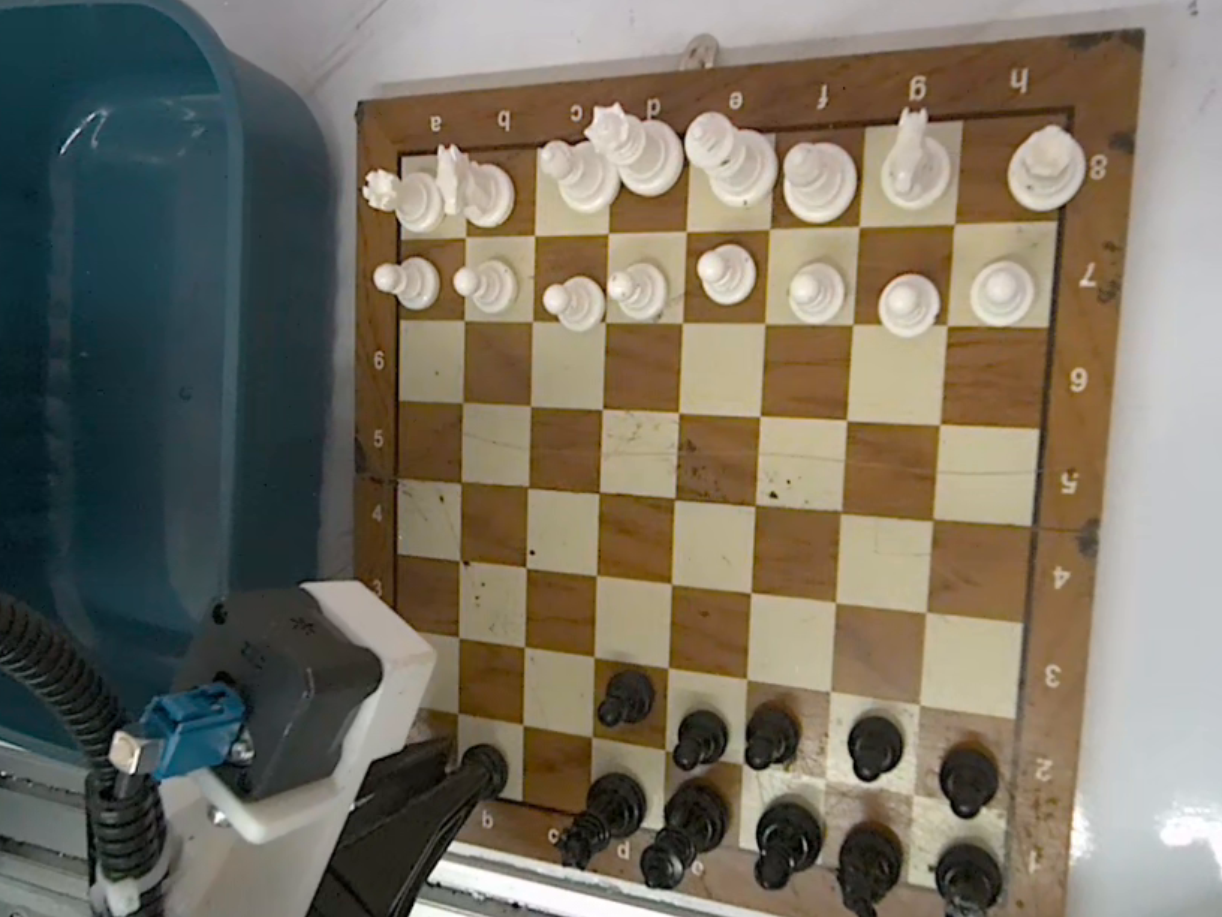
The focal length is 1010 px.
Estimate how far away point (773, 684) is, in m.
0.31
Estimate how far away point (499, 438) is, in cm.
33.5
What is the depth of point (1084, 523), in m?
0.27
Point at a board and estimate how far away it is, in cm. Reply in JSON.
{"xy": [742, 487], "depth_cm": 30.4}
